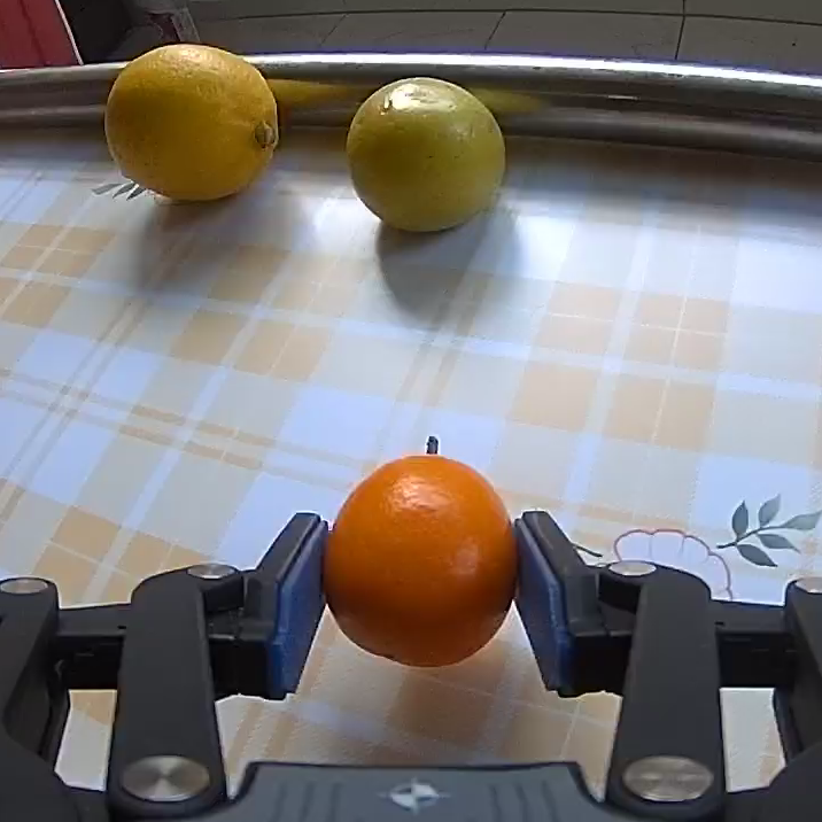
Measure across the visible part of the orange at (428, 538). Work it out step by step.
Real size: about 3.3 cm
Edge pixels: (389, 658), (455, 461)
Size in the image = sqrt((455 - 389)^2 + (658 - 461)^2) = 208 px
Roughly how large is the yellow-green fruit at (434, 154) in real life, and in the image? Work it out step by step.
Real size: about 4.6 cm
Edge pixels: (347, 154), (504, 154)
Size in the image = 504 - 347 = 157 px
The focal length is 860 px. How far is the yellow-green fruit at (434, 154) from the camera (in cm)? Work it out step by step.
Distance = focal length * real size / size in the image = 860 * 4.6 / 157 = 25.2 cm
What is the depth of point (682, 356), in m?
0.21
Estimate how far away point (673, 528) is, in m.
0.18
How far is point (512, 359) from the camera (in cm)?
22.1
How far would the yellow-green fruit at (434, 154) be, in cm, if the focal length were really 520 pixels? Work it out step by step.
Distance = focal length * real size / size in the image = 520 * 4.6 / 157 = 15.2 cm
